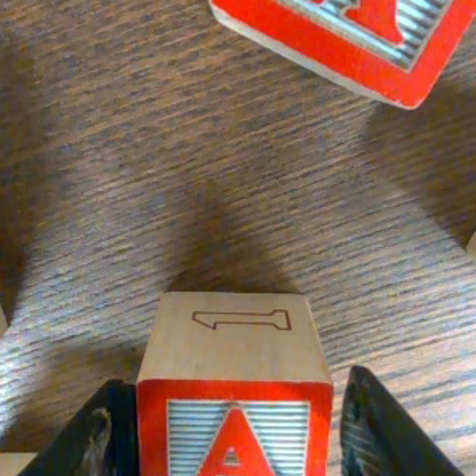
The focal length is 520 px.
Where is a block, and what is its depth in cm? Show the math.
Location: (234, 387)
Opposite edges: (138, 401), (330, 401)
Apparent span = 330 - 138 = 192 px
Physical span ~ 2.9 cm
Distance from the camera = focal length * physical span / apparent span = 520 * 2.9 / 192 = 7.9 cm
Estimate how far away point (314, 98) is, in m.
0.095
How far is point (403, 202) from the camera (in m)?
0.101
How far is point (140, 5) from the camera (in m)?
0.091
